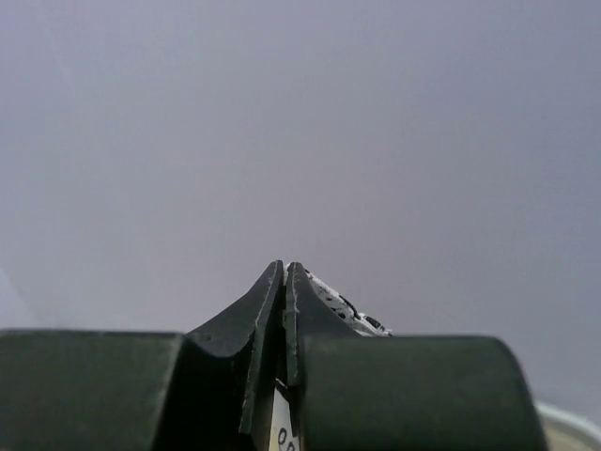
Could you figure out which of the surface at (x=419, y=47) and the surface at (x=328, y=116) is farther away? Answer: surface at (x=328, y=116)
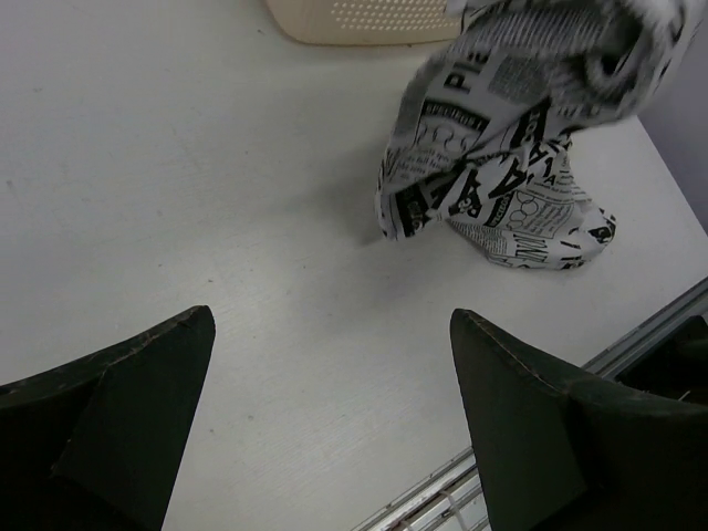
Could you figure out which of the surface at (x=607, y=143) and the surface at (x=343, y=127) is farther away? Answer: surface at (x=607, y=143)
